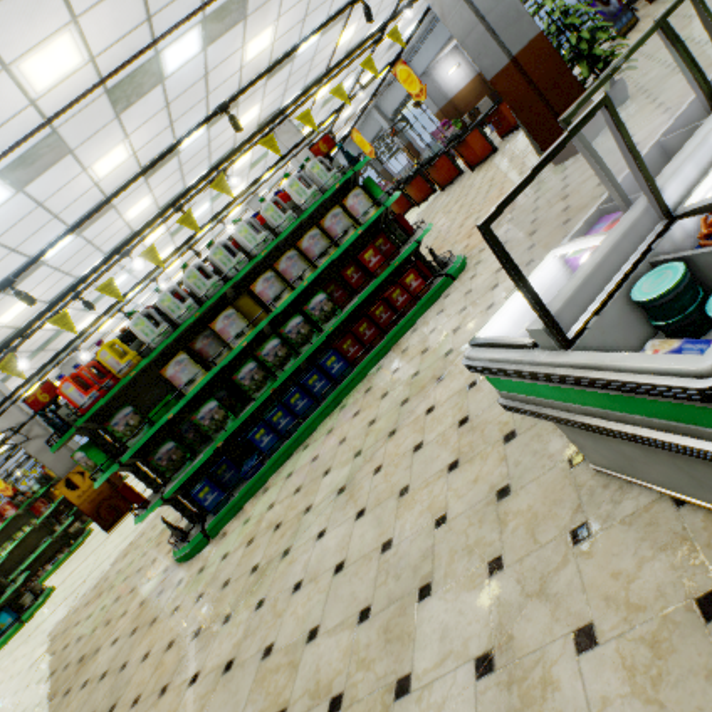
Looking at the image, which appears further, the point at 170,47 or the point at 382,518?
the point at 170,47

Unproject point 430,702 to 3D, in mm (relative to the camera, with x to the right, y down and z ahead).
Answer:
(301, 1341, 2129)

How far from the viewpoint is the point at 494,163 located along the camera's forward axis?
13.0 m

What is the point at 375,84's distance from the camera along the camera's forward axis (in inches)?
967

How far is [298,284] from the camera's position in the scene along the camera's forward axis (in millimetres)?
6501

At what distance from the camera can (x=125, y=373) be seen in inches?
244

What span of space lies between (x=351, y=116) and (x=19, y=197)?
67.4ft

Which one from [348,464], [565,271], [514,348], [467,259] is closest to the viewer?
[514,348]

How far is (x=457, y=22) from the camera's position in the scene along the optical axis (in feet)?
22.7

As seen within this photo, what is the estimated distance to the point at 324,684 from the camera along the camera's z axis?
275 cm

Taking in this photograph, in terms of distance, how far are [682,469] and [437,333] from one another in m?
4.11

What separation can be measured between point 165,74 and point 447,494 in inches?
324

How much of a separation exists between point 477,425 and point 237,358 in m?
4.10

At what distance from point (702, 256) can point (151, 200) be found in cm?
1385

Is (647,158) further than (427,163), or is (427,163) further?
(427,163)

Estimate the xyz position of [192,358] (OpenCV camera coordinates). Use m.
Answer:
(-1.90, 0.01, 6.60)

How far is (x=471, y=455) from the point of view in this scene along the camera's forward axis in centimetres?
328

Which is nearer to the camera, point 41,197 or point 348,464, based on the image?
point 348,464

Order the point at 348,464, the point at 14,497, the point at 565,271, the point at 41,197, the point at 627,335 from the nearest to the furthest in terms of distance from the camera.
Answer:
the point at 627,335 → the point at 565,271 → the point at 348,464 → the point at 41,197 → the point at 14,497

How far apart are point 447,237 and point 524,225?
142 inches

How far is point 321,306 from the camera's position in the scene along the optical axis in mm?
6575

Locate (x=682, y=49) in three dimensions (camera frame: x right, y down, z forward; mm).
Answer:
(1207, -1132, 1823)

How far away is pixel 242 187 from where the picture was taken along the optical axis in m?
20.7
